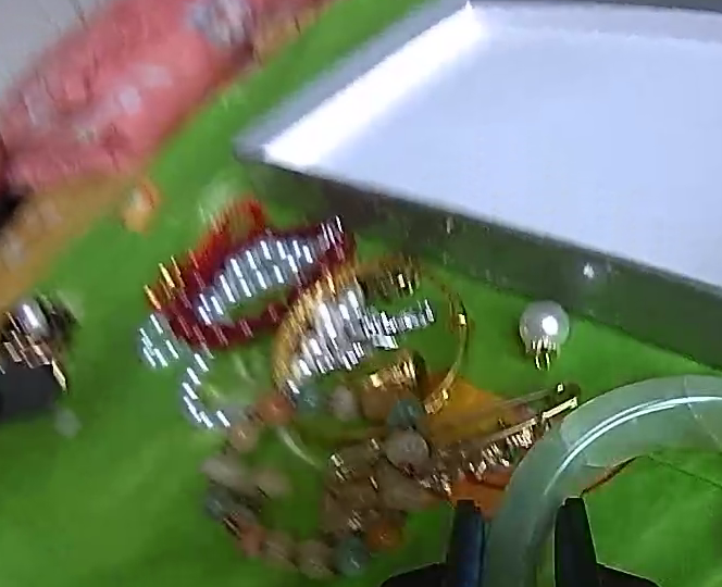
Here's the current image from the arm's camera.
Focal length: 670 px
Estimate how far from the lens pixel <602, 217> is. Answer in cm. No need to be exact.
roughly 21 cm
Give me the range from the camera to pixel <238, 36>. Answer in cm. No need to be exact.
roughly 121 cm
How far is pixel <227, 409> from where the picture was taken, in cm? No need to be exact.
roughly 23 cm
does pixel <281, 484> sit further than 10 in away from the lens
no
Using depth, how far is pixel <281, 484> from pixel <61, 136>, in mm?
roughly 1176 mm
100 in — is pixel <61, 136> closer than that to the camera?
yes
